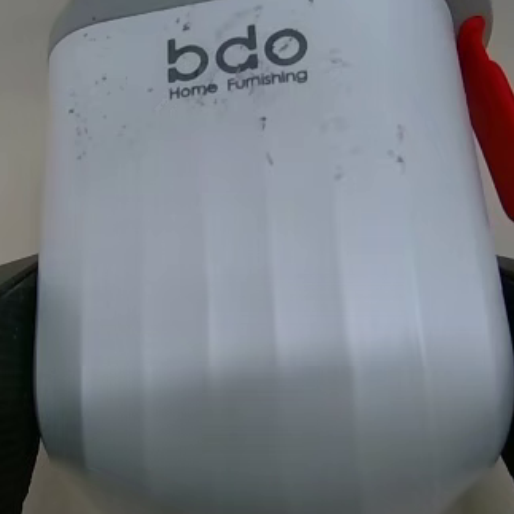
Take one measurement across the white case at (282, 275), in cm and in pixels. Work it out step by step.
True size ≈ 5.7 cm
Edges: (41, 318), (491, 239)
Apparent size = √((491 − 41)² + (318 − 239)²) = 457 px
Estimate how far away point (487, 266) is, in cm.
7.4
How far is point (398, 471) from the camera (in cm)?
6.8
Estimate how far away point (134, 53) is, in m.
0.089
